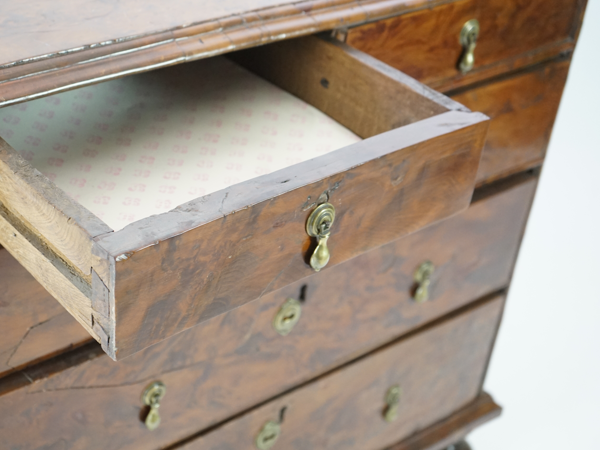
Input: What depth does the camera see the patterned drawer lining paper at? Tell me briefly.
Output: Estimated at 149 centimeters.
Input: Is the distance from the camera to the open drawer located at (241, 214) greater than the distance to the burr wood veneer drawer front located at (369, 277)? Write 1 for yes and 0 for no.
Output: 0
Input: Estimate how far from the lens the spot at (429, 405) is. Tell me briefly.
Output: The camera is 202 centimeters from the spot at (429, 405).
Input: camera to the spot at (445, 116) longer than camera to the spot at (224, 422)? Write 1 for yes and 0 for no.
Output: 0
